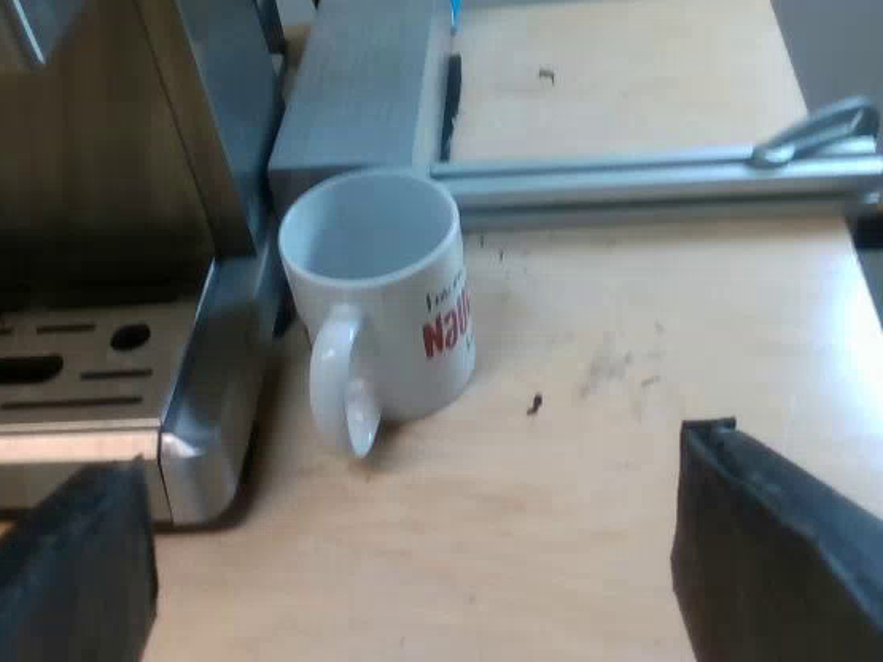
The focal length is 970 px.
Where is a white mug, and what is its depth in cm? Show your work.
Location: (371, 239)
Endpoints: (357, 173), (406, 418)
Apparent size = √((406 - 357)² + (418 - 173)²) = 250 px
True size ≈ 11.9 cm
Distance = focal length · true size / apparent size = 970 · 11.9 / 250 = 46.2 cm
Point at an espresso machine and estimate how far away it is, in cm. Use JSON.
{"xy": [75, 96], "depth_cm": 43.9}
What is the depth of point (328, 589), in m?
0.41
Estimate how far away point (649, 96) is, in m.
0.64
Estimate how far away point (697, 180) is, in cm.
52.2
